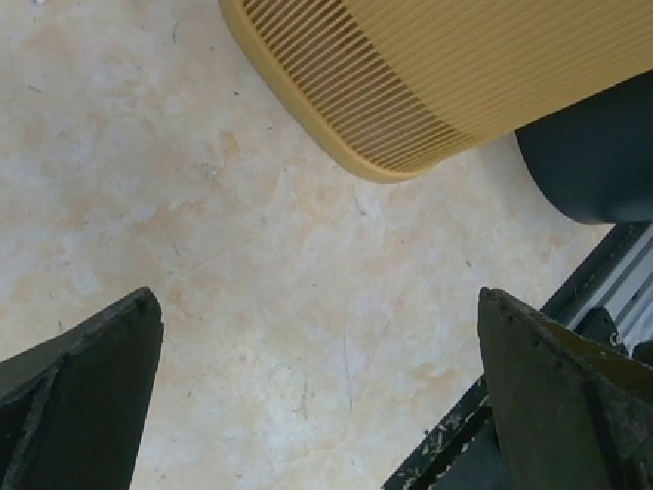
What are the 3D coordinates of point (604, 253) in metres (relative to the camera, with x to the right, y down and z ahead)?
(0.301, 0.009, 0.629)

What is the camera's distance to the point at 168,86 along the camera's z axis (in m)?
0.386

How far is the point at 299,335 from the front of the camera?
418mm

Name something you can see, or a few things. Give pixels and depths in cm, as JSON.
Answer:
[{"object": "bin", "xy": [502, 8], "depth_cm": 30.4}]

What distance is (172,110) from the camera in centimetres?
38.5

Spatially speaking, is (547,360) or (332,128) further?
(332,128)

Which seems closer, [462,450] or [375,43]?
[375,43]

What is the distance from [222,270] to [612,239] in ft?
1.502

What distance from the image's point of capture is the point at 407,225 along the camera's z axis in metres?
0.483

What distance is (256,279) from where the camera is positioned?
40.5 cm

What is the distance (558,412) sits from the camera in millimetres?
99

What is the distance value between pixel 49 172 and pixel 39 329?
93 millimetres

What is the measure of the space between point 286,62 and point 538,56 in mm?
171

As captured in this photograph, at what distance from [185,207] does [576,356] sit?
0.318 m

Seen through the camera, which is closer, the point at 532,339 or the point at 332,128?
the point at 532,339

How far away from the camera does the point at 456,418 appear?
0.489 meters

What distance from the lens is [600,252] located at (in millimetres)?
626

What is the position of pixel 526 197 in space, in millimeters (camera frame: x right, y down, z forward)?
(195, -46, 566)
